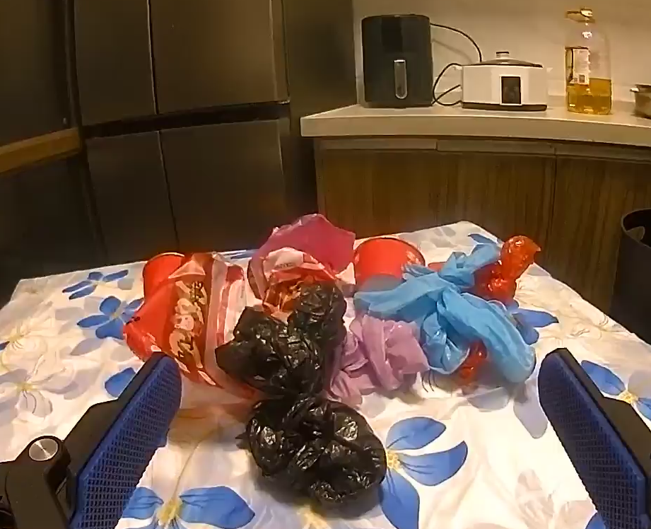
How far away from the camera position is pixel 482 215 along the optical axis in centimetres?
101.9

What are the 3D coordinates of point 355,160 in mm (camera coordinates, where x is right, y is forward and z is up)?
(74, 1068, 260)

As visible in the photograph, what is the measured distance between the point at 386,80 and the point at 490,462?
1.171 metres

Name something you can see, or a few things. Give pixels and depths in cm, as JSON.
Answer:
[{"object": "blue-flowered cloth", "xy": [432, 518], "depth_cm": 22.6}, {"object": "black bag", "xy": [315, 447], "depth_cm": 24.2}, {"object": "blue bag", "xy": [453, 320], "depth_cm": 32.9}, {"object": "pink bag", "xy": [308, 238], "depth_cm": 46.1}, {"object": "purple bag", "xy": [389, 351], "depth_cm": 33.2}, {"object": "dark fridge", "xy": [191, 8], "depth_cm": 89.9}]

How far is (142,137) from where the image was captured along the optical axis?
1.092 m

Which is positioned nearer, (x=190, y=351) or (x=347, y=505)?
(x=347, y=505)

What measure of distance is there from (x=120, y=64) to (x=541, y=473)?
1.263 meters

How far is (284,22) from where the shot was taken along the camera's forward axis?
2.993 feet

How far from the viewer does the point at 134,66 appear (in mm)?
1012

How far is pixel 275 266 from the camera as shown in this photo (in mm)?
413

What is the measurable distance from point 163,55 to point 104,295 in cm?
74.1

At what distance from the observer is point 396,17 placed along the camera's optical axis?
1169 mm

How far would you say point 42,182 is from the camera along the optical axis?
1.147 m

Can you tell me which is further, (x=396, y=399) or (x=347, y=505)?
(x=396, y=399)

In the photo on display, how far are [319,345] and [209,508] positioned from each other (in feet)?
0.457

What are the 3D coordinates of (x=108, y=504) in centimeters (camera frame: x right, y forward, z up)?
(-4.5, 7.1, -4.9)

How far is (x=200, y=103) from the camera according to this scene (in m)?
0.995
